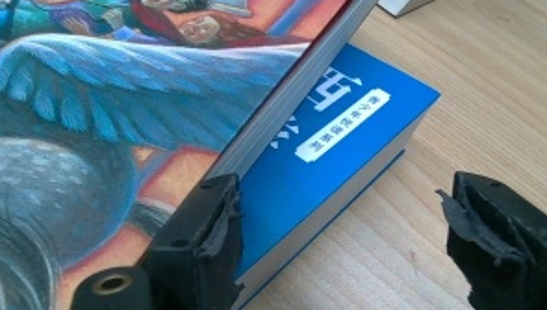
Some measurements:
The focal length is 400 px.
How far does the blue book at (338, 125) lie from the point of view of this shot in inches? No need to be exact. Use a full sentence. In this image, the depth of the blue book at (338, 125) is roughly 6 inches.
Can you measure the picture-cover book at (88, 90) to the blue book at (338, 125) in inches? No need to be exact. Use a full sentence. Taking depth into account, the picture-cover book at (88, 90) and the blue book at (338, 125) are 3 inches apart.
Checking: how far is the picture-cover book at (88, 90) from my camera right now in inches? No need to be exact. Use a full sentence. From the viewpoint of this photo, the picture-cover book at (88, 90) is 5 inches away.
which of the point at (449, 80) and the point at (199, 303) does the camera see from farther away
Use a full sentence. Between the point at (449, 80) and the point at (199, 303), the more distant from the lens is the point at (449, 80).
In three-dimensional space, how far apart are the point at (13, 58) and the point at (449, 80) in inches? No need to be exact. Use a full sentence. The distance of the point at (13, 58) from the point at (449, 80) is about 8 inches.
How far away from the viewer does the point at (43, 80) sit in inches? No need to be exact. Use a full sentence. The point at (43, 80) lies at roughly 5 inches from the camera.
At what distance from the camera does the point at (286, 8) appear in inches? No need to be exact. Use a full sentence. The point at (286, 8) has a depth from the camera of 5 inches.
